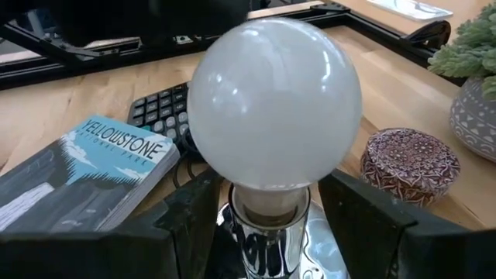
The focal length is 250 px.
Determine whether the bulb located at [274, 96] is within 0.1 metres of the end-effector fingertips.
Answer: Yes
